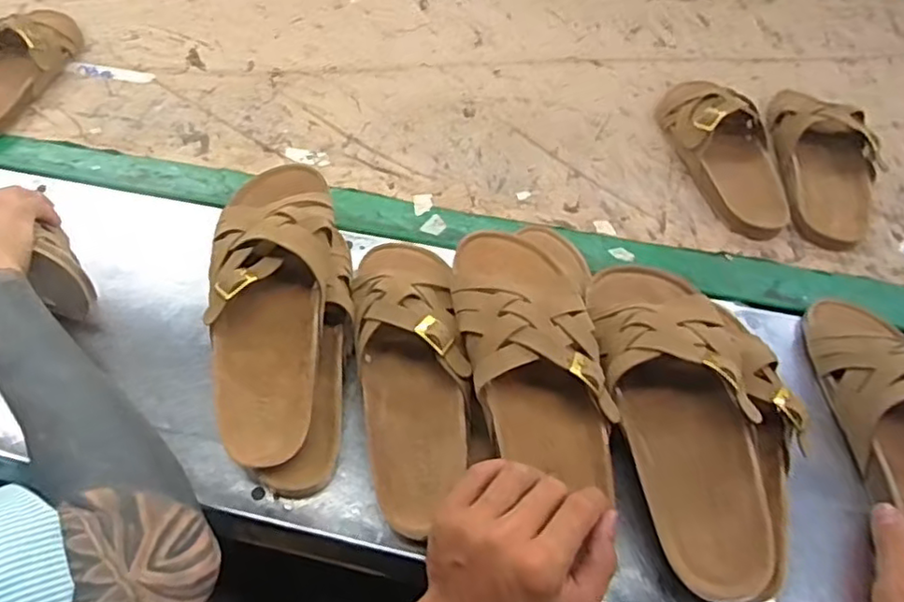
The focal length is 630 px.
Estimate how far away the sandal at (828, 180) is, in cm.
71.8
